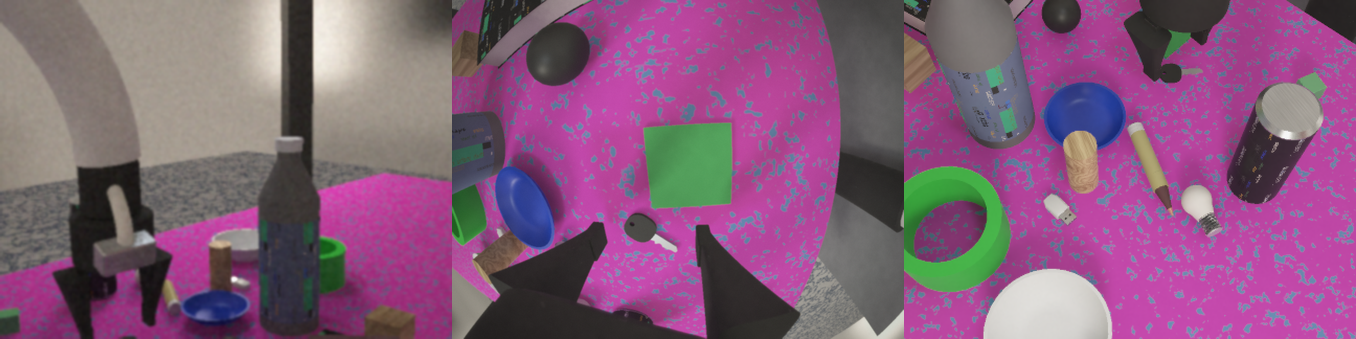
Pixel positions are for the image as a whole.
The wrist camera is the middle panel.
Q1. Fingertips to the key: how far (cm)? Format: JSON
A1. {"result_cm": 1.6}

